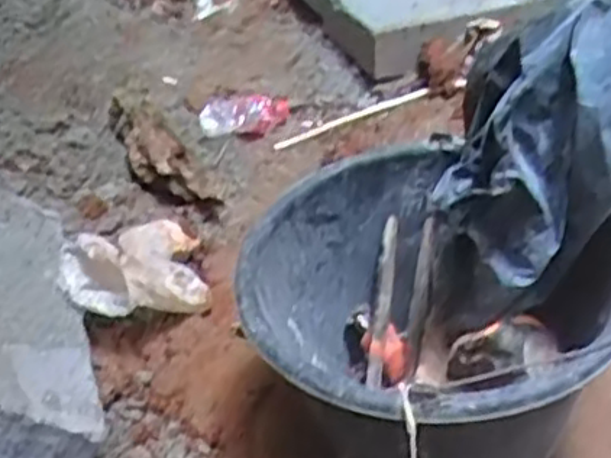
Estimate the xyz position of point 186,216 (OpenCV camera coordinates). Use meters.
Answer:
(-0.138, -0.014, 0.992)

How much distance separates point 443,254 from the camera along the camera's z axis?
0.67 metres

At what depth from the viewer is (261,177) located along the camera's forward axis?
110.6 cm

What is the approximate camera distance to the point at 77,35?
1370 mm

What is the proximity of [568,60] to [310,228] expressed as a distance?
24.7 centimetres

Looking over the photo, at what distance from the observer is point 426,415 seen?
1.633 feet

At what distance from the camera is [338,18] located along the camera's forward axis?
1331 mm

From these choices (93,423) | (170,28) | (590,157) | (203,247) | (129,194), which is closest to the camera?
(590,157)

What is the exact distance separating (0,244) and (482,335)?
44.3 centimetres

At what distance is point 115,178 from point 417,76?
44.0 cm

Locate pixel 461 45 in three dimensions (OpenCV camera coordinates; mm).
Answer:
(222, -260, 1219)

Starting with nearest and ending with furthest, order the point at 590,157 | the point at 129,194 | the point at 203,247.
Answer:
the point at 590,157, the point at 203,247, the point at 129,194

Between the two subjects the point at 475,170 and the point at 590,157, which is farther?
the point at 475,170

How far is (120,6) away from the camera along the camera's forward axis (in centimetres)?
149.0

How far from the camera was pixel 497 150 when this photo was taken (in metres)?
0.57

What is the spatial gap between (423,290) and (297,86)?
0.69 m

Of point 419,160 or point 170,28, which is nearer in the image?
point 419,160

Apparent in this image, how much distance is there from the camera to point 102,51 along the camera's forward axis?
1.34m

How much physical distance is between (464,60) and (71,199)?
22.35 inches

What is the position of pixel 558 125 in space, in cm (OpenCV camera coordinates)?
(16.7, -6.8, 55.9)

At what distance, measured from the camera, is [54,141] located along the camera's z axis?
1.10 meters

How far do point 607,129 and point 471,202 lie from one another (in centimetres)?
9.9

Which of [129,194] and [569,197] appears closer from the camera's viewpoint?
[569,197]
